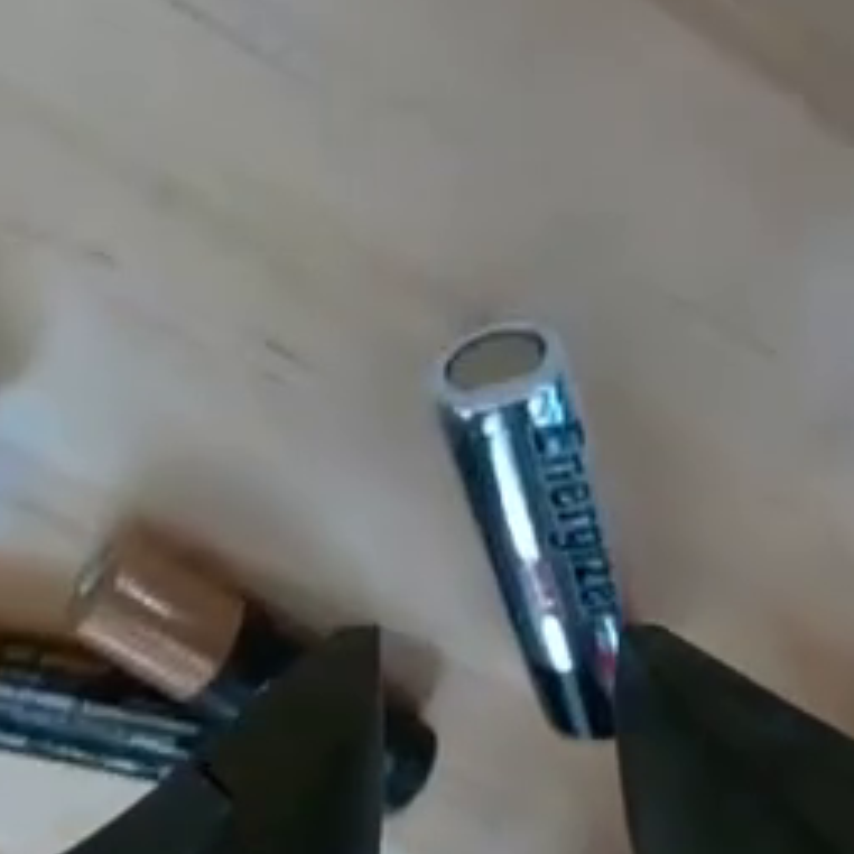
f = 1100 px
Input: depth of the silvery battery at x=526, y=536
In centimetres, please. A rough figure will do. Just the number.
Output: 11
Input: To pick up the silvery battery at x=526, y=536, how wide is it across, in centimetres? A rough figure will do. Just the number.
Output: 1
